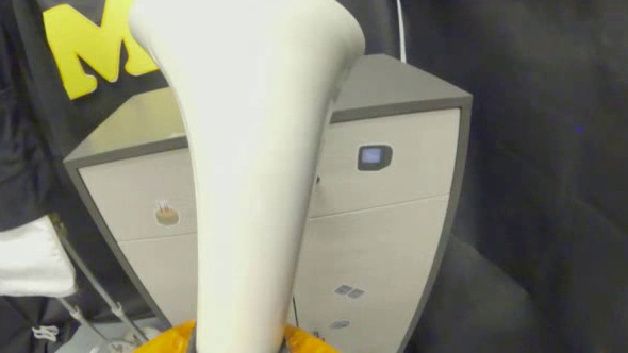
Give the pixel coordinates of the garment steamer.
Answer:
(248, 151)

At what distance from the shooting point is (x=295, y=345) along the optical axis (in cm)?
11.4

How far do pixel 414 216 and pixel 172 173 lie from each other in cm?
20.7

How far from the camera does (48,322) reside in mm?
649

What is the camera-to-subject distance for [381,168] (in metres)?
0.266

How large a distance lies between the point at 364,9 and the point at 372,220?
1.733 ft

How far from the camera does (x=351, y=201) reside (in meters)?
0.273

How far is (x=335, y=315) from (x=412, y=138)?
8.63 inches

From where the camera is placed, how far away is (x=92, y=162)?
21.1cm

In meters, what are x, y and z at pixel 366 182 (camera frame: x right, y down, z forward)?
(0.042, 0.005, 0.268)

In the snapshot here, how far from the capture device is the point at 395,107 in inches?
9.69

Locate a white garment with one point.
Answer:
(14, 257)

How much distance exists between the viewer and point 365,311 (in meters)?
0.344

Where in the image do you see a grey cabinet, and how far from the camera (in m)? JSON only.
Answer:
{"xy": [370, 225], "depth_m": 0.289}

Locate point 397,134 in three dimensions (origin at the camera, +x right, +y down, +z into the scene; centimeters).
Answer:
(6.5, -3.7, 25.7)

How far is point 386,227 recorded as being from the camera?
0.965ft

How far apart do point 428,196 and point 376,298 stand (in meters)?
0.138
